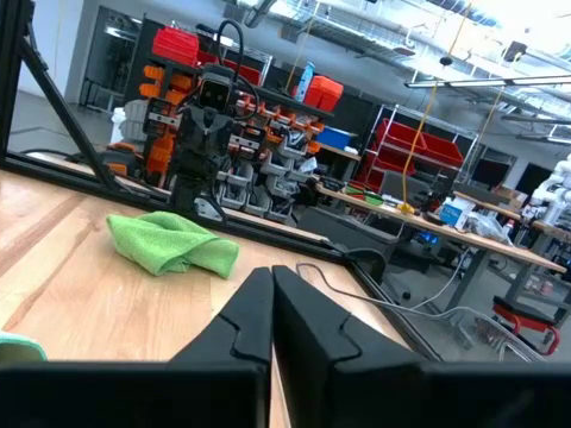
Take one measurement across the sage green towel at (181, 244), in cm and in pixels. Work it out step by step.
Actual size ≈ 18.5 cm
Edges: (115, 242), (238, 246)
Size in the image = √((238 − 115)² + (246 − 242)²) = 123 px
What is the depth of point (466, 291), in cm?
295.2
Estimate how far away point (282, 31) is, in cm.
504.7
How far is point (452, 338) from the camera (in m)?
2.72
